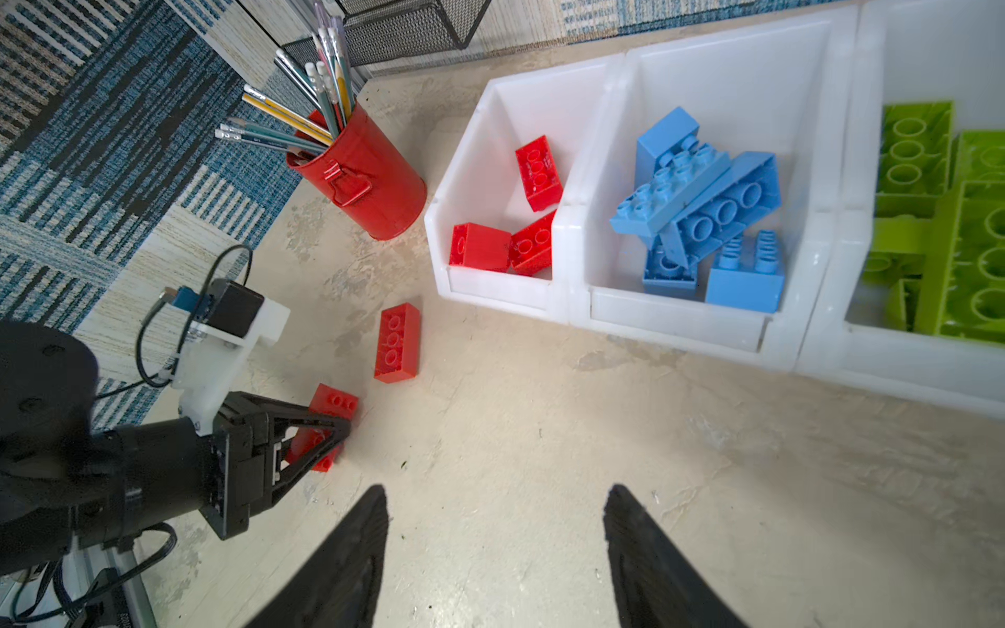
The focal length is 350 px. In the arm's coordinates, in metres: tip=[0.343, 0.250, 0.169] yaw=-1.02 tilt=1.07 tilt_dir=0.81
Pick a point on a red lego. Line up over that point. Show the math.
Red lego: pixel (395, 367)
Where the gripper would land: (602, 524)
Offset right in the image ≈ -0.157 m
Offset up in the image ≈ 0.117 m
Image right, in the arm's axes = (cos(yaw), sin(yaw)) = (cos(-1.02), sin(-1.02)) = (0.523, -0.852)
Image up, in the arm's axes = (-sin(yaw), cos(yaw)) = (0.852, 0.523)
Move = offset right × image right + offset up × image up = -0.157 × (0.523, -0.852) + 0.117 × (0.852, 0.523) = (0.018, 0.195) m
Goal = tip + move = (0.343, 0.250) + (0.018, 0.195) = (0.361, 0.445) m
Distance to move = √(0.018² + 0.195²) = 0.196 m
Lined up before moving (within 0.02 m)? 0.196 ≥ 0.02, so no
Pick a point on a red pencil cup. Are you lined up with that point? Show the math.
Red pencil cup: pixel (361, 173)
Where the gripper would land: (602, 524)
Offset right in the image ≈ -0.172 m
Offset up in the image ≈ 0.286 m
Image right, in the arm's axes = (cos(yaw), sin(yaw)) = (cos(-1.02), sin(-1.02)) = (0.523, -0.852)
Image up, in the arm's axes = (-sin(yaw), cos(yaw)) = (0.852, 0.523)
Move = offset right × image right + offset up × image up = -0.172 × (0.523, -0.852) + 0.286 × (0.852, 0.523) = (0.154, 0.296) m
Goal = tip + move = (0.343, 0.250) + (0.154, 0.296) = (0.497, 0.546) m
Distance to move = √(0.154² + 0.296²) = 0.334 m
Lined up (within 0.02 m)? 0.334 ≥ 0.02, so no
